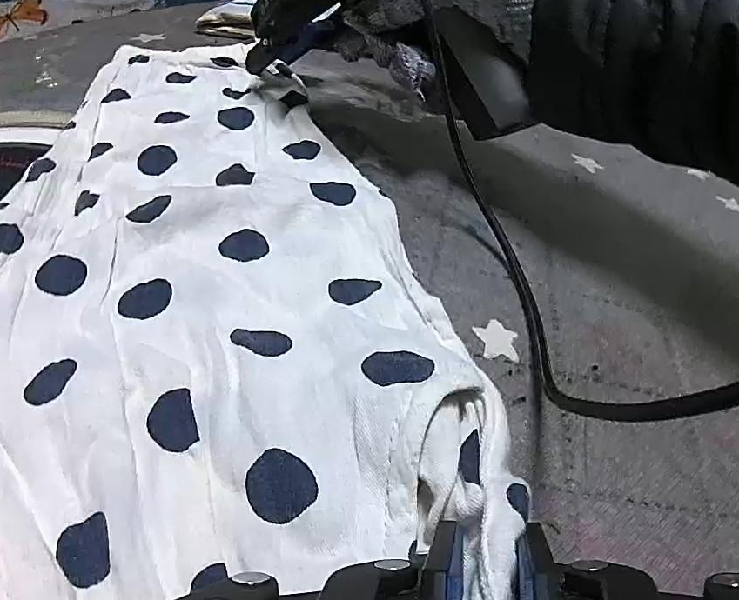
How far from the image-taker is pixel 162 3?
1740 mm

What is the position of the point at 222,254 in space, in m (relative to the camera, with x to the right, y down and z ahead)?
(-0.059, -0.019, 0.254)

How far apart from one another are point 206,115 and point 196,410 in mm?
221

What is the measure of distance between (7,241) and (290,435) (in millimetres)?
157

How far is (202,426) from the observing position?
18.6cm

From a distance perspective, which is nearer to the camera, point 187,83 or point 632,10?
point 632,10

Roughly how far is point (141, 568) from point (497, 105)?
25.1 centimetres

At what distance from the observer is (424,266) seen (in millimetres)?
267

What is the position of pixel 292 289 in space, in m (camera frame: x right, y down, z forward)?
(-0.029, -0.004, 0.241)

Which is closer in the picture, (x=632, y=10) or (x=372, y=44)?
(x=632, y=10)

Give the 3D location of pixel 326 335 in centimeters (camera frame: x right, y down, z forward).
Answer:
(-1.5, 1.2, 22.2)

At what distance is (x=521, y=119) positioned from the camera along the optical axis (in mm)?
302

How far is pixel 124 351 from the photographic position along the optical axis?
208mm

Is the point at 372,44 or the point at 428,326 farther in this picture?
the point at 372,44

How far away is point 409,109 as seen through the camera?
0.409m

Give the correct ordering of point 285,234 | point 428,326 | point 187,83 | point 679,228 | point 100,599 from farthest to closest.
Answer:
1. point 187,83
2. point 679,228
3. point 285,234
4. point 428,326
5. point 100,599

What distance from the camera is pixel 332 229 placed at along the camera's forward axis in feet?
0.900

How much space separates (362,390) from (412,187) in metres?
0.151

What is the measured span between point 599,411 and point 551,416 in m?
0.017

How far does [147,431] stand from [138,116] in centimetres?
23.4

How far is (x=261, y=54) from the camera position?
377mm

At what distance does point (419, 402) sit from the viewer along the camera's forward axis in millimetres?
191

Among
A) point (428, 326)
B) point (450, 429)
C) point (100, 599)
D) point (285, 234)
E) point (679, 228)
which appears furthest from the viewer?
point (679, 228)
